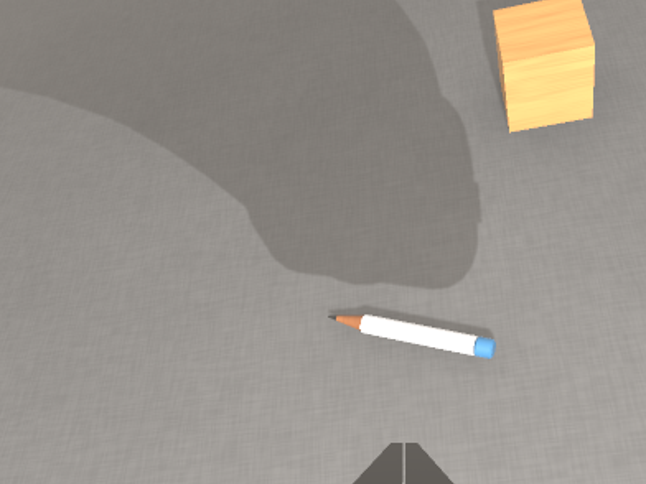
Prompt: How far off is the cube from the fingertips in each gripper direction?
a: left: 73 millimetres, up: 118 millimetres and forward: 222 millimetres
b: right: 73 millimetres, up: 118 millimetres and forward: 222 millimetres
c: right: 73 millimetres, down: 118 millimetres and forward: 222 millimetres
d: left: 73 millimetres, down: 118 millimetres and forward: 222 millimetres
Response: b

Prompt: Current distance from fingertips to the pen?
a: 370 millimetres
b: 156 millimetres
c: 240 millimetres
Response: b

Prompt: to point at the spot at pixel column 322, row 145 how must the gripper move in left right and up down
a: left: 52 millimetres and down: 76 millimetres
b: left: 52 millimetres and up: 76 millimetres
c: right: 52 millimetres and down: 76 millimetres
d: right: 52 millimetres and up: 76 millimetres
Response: b

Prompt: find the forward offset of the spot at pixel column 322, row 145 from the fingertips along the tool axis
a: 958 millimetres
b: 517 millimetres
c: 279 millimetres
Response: c

